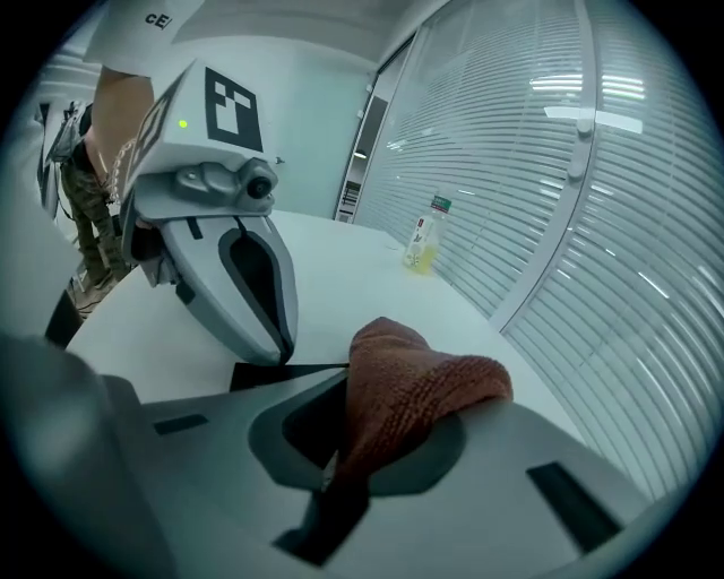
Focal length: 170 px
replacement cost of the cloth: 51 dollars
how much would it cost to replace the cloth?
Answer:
51 dollars
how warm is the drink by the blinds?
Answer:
can't tell from a photo
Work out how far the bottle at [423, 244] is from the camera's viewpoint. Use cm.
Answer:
37.8
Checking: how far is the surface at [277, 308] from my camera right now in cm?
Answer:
12.2
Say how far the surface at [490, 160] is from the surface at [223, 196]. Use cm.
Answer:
54.9
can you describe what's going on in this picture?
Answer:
a fisheye view shows a gripper up close holding a brown cloth over a white table, with another gripper carrying a camera and a black and white marker next to it. a bottle with some yellow liquid stands further back near a wall of glass and blinds. part of a person in camouflage trousers is visible on the left.
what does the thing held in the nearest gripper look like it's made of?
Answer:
it looks like a soft, fuzzy fabric, maybe terry cloth.
